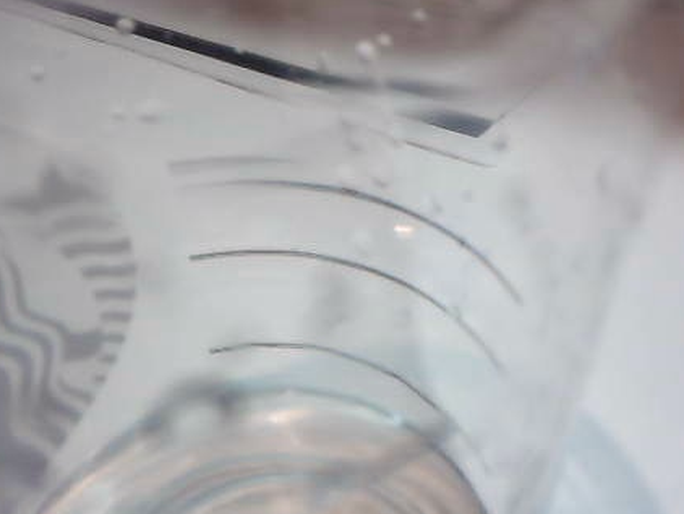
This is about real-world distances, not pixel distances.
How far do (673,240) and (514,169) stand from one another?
62 mm

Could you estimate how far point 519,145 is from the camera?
277 millimetres

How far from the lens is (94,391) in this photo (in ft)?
0.641

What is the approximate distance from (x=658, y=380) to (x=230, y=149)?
0.176 meters

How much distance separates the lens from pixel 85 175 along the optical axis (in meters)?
0.279

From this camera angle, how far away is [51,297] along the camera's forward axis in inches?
8.97

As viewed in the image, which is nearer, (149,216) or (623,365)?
(623,365)

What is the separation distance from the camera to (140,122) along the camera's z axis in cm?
30.7

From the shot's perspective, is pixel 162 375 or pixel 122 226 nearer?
pixel 162 375

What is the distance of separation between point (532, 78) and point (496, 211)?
95 millimetres

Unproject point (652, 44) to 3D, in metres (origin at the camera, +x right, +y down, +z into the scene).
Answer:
(0.134, -0.092, 0.329)

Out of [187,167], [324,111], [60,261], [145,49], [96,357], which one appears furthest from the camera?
[145,49]

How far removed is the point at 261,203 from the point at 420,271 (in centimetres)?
6.7

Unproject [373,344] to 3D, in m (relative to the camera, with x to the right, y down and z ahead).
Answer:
(0.009, 0.024, 0.203)

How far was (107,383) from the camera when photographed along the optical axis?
0.649 ft

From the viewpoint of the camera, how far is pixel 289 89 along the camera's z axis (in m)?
0.324

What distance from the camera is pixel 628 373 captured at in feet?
0.606

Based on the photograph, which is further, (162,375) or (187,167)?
(187,167)

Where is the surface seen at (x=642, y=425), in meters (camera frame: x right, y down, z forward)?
(0.068, 0.038, 0.173)

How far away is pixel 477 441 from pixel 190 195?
141 mm

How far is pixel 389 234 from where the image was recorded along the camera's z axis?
0.793 ft

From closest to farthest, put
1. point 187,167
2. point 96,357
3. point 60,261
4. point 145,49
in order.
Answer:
point 96,357 < point 60,261 < point 187,167 < point 145,49

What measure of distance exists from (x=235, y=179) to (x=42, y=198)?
0.236 ft
